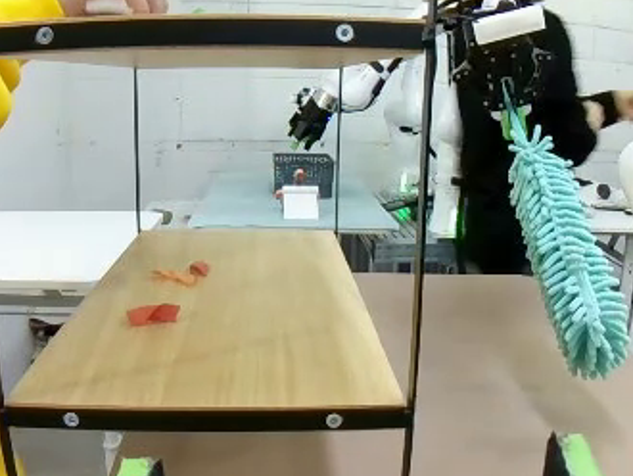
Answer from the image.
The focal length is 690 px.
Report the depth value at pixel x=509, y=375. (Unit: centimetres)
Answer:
74 cm
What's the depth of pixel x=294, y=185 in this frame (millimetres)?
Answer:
2132 mm
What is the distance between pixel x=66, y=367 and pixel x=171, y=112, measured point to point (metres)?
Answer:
3.33 m
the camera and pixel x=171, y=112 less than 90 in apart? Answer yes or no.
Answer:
no
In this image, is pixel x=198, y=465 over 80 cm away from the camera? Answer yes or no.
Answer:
no
